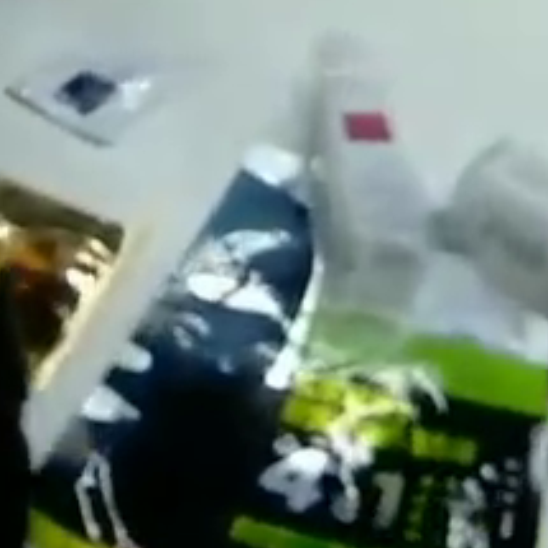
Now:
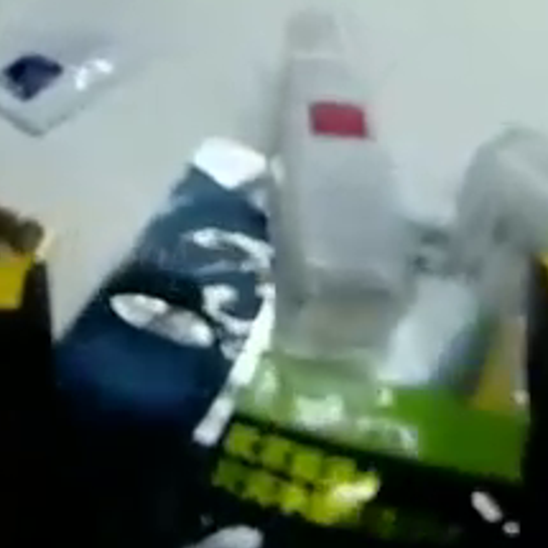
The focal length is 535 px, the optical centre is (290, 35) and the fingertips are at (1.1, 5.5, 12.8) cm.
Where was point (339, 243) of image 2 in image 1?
[375, 225]
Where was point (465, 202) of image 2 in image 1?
[460, 201]
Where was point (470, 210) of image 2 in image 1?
[464, 207]
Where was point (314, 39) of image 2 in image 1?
[341, 58]
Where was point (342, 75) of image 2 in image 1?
[368, 88]
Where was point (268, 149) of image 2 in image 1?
[306, 152]
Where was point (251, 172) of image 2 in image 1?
[292, 171]
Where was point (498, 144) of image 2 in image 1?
[485, 158]
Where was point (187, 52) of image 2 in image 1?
[223, 69]
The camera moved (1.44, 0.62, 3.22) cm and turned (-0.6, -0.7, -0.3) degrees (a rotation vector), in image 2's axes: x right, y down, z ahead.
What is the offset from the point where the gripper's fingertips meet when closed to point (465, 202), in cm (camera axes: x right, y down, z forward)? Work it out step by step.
In image 1: (460, 201)
Lens distortion: too large to triangulate
Estimated depth ≈ 13.6 cm
Right of the camera ≈ 4.8 cm
Down from the camera ≈ 4.6 cm
Offset = (right, down, depth) - fingertips = (4.8, 4.6, 13.6) - (1.1, 5.5, 12.8) = (3.7, -0.9, 0.8) cm
Between the fingers? maybe
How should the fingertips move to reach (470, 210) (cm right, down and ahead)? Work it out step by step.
In image 1: (464, 207)
Lens distortion: too large to triangulate
Estimated depth ≈ 13.3 cm
Right of the camera ≈ 4.9 cm
Down from the camera ≈ 4.7 cm
Offset = (right, down, depth) - fingertips = (4.9, 4.7, 13.3) - (1.1, 5.5, 12.8) = (3.8, -0.8, 0.5) cm
Between the fingers? maybe
